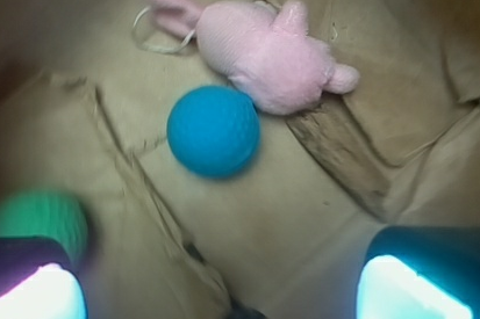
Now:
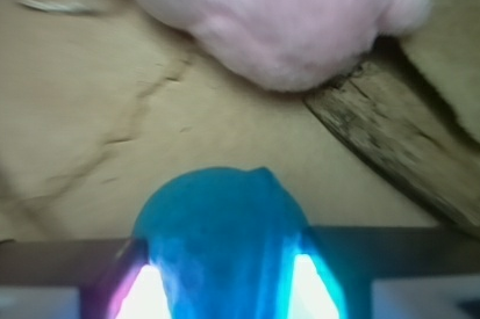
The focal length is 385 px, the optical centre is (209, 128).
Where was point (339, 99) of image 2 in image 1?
[303, 123]
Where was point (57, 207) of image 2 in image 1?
[146, 156]
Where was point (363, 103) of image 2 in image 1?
[315, 128]
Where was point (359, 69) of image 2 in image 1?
[319, 107]
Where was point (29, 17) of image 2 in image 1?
[142, 53]
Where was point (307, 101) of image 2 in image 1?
[287, 121]
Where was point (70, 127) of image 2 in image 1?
[158, 115]
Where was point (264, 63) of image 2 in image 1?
[261, 101]
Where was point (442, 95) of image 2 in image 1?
[364, 128]
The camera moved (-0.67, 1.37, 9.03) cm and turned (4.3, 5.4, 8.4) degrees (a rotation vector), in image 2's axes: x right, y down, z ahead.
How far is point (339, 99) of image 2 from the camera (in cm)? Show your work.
Same point in image 1: (303, 123)
Lens distortion: small
With the camera's turn undone = (303, 123) rotated by (-4.3, -5.4, -8.4) degrees = (266, 141)
Parallax in x = 266 - 339 = -73 px
Pixels from centre = 266 - 209 = 57 px
Depth = (focal length · move right - pixels from centre · move ahead) / parallax = (385 · (-0.67) - 57 · 9.03) / (-73) = (-257.95 - 514.71) / (-73) = -772.66 / (-73) = 10.6 cm
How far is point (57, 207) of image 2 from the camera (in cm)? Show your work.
Same point in image 1: (146, 156)
Lens distortion: small
With the camera's turn undone = (146, 156) rotated by (-4.3, -5.4, -8.4) degrees = (114, 198)
Parallax in x = 114 - 57 = 57 px
Pixels from centre = 114 - 209 = -95 px
Depth = (focal length · move right - pixels from centre · move ahead) / parallax = (385 · (-0.67) - (-95) · 9.03) / 57 = (-257.95 - (-857.85)) / 57 = 599.9 / 57 = 10.5 cm
